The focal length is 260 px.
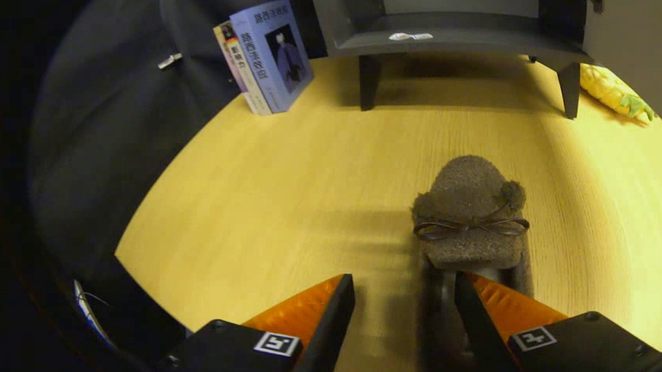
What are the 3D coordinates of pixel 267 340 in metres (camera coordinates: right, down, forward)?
(-0.029, 0.064, 0.077)

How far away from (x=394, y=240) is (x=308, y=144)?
22.6cm

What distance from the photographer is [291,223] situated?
0.30 meters

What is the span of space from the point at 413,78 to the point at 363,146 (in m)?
0.23

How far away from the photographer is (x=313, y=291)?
0.431ft

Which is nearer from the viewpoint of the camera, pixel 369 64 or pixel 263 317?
pixel 263 317

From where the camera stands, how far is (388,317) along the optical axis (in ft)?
0.63

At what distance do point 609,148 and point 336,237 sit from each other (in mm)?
390

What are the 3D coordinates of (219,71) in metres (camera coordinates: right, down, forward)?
(-0.481, -0.491, 0.859)

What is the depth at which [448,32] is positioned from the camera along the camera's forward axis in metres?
0.28

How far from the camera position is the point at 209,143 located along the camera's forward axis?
52.8cm

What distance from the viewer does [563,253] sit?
0.16 m

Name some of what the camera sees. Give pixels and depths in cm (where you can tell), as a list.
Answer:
- slipper (470,209)
- books (268,56): 41.2 cm
- table (272,193): 34.8 cm

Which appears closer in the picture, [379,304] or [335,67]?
[379,304]

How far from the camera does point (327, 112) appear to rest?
443 mm

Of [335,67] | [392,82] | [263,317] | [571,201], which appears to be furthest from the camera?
[335,67]

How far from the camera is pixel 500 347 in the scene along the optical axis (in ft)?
0.20

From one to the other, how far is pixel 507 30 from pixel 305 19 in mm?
616
